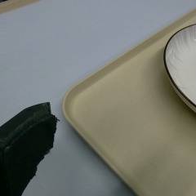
Weighing pixel [76, 33] against the tray near [119, 122] for camera distance, the nearer is the tray near [119, 122].
Weighing pixel [194, 119] against pixel [0, 101] for camera distance, the nearer is pixel [194, 119].
Weighing pixel [106, 55] against pixel [173, 84] for camera distance, the nearer is pixel [173, 84].
Weighing pixel [123, 60] against pixel [73, 182] for camera distance, the nearer is pixel [73, 182].
